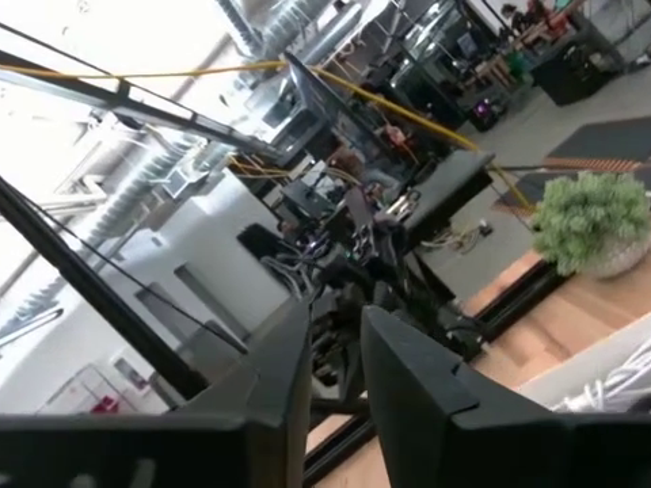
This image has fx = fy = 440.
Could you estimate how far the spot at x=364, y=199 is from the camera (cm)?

approx. 139.6 cm

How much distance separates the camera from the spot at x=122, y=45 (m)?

approx. 3.262 m

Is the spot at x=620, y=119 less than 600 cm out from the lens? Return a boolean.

true

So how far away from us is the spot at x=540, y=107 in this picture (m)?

approx. 5.614 m

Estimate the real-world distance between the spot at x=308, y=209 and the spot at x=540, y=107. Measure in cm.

approx. 344.2 cm

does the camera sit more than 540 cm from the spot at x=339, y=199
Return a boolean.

false

